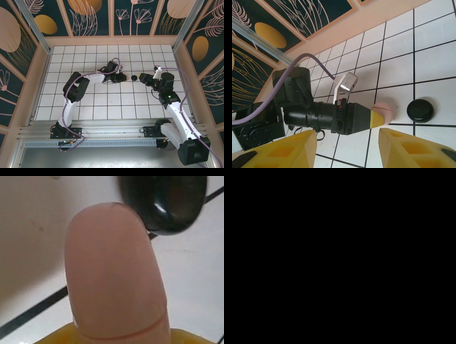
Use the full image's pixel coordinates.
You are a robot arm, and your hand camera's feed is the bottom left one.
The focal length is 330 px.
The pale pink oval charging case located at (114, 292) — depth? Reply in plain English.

The pale pink oval charging case located at (114, 292) lies at roughly 6.5cm from the camera.

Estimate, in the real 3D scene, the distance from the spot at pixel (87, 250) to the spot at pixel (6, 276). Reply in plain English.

The distance of the spot at pixel (87, 250) from the spot at pixel (6, 276) is about 4.6cm.

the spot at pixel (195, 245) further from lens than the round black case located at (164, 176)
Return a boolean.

True

